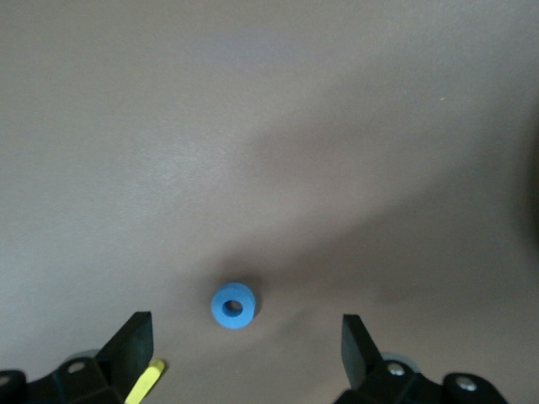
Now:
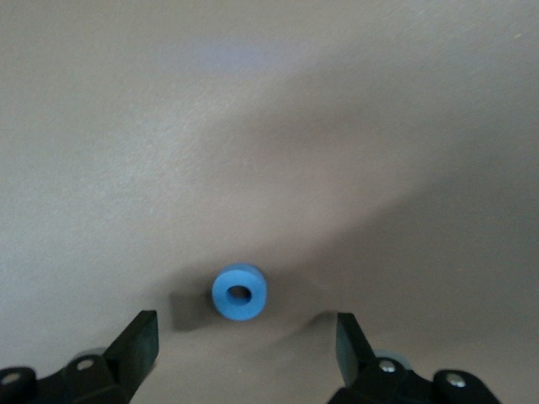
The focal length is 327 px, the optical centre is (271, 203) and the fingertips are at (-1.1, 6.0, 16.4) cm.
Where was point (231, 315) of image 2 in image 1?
[226, 324]
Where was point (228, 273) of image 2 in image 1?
[224, 291]
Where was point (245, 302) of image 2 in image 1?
[238, 313]
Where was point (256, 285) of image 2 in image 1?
[246, 300]
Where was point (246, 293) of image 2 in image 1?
[238, 306]
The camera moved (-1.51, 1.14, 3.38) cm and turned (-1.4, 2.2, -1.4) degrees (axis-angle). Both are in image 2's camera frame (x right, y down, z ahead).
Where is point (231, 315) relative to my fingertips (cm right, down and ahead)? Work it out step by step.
In image 1: (226, 324)
Lens distortion: small
Corrected for the turn = (226, 324) rotated by (1.4, -2.2, 1.4) degrees = (211, 314)
Parallax in x = 211 − 231 = -20 px
Pixels from centre = 211 − 271 = -60 px
Depth = (focal length × move right − pixels from centre × move ahead) / parallax = (327 × (-1.51) − (-60) × 3.38) / (-20) = (-493.77 − (-202.8)) / (-20) = -290.97 / (-20) = 14.5 cm
Right of the camera = (x − centre x) × depth / focal length = (231 − 271) × 14.5 / 327 = -1.8 cm
Down from the camera = (y − centre y) × depth / focal length = (315 − 203) × 14.5 / 327 = 5.0 cm
From the fingertips = (right, down, depth) − fingertips = (-1.8, 5.0, 14.5) − (-1.1, 6.0, 16.4) = (-0.7, -1.0, -1.9) cm
Is that point where the fingertips would close? maybe
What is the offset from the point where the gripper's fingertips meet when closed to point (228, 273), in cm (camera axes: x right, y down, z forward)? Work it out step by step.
In image 1: (224, 291)
Lens distortion: small
Corrected for the turn = (224, 291) rotated by (1.4, -2.2, 1.4) degrees = (209, 282)
Parallax in x = 209 − 228 = -19 px
Pixels from centre = 209 − 271 = -62 px
Depth = (focal length × move right − pixels from centre × move ahead) / parallax = (327 × (-1.51) − (-62) × 3.38) / (-19) = (-493.77 − (-209.56)) / (-19) = -284.21 / (-19) = 15.0 cm
Right of the camera = (x − centre x) × depth / focal length = (228 − 271) × 15.0 / 327 = -2.0 cm
Down from the camera = (y − centre y) × depth / focal length = (273 − 203) × 15.0 / 327 = 3.2 cm
From the fingertips = (right, down, depth) − fingertips = (-2.0, 3.2, 15.0) − (-1.1, 6.0, 16.4) = (-0.9, -2.8, -1.4) cm
Is that point where the fingertips would close? no
